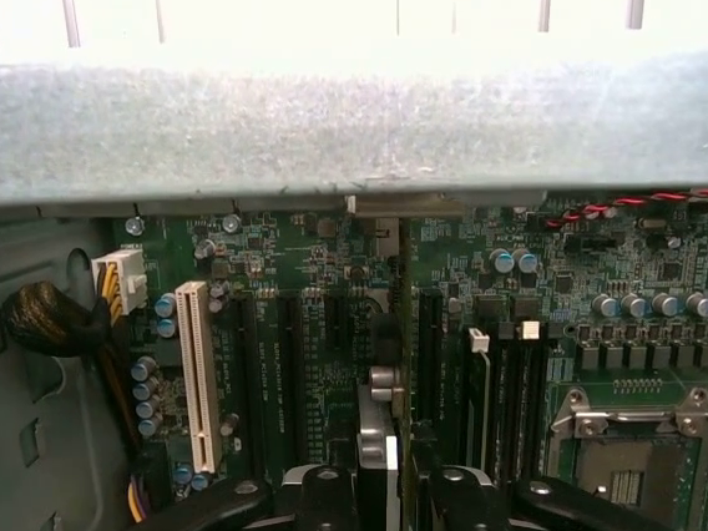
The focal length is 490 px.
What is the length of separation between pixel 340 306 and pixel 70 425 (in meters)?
0.12

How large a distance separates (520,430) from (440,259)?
0.09 meters

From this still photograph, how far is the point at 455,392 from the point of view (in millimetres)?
222

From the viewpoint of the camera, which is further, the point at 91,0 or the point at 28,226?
the point at 91,0

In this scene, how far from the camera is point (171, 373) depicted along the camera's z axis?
0.725 feet

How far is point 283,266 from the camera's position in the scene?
212 millimetres

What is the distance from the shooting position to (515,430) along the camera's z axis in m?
0.22

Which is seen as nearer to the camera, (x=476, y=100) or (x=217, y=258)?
(x=476, y=100)

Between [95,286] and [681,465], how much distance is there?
0.887 feet

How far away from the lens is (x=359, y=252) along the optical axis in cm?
21.1

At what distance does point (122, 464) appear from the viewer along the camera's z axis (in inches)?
8.81

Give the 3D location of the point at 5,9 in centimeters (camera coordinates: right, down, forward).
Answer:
(-15.0, -11.0, 21.2)

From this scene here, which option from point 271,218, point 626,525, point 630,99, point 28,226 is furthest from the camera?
point 271,218

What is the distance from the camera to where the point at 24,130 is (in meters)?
0.06

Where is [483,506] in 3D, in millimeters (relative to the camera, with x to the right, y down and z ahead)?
(24, 44, 88)

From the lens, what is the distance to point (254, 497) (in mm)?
91

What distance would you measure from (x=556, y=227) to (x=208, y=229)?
14.2 cm

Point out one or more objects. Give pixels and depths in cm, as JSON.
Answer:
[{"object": "gpu", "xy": [379, 459], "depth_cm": 12.1}, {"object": "motherboard", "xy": [327, 328], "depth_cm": 21.1}, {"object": "CPU socket", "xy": [632, 448], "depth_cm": 22.4}, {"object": "grey case wall", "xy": [352, 117], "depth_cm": 5.5}]
